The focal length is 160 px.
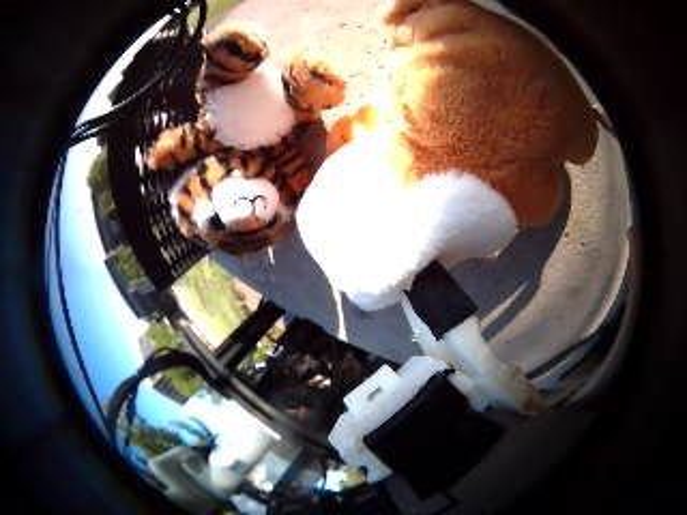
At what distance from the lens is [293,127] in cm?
8.5

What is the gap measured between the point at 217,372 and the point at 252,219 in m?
0.396

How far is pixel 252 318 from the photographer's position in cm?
33.7

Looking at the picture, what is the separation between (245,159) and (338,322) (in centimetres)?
22.3

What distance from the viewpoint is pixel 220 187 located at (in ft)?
0.245

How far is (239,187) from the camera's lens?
77 mm

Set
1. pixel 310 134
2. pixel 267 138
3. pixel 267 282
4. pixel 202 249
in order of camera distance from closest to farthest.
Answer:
pixel 267 138, pixel 310 134, pixel 202 249, pixel 267 282

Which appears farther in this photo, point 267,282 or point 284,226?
point 267,282

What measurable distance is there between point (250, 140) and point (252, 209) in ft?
0.141

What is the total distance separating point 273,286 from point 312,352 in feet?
0.893

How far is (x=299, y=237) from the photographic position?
16.9 cm

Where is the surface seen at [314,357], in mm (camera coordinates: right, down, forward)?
(-77, 289, 405)

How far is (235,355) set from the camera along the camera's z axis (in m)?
0.266

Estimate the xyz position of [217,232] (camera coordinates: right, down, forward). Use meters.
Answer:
(-0.084, -0.014, 0.094)

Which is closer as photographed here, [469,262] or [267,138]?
[267,138]

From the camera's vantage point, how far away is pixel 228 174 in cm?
7.6

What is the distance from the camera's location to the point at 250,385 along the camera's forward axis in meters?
0.275

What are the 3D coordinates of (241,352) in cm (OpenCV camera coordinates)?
(-21.6, 21.4, 28.1)

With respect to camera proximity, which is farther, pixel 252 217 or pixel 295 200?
pixel 295 200

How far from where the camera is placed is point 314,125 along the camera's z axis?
10.1 cm

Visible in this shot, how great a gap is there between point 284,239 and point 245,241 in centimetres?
7.0

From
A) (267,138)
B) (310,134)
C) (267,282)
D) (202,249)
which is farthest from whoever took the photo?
(267,282)

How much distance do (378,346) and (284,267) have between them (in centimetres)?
17.9
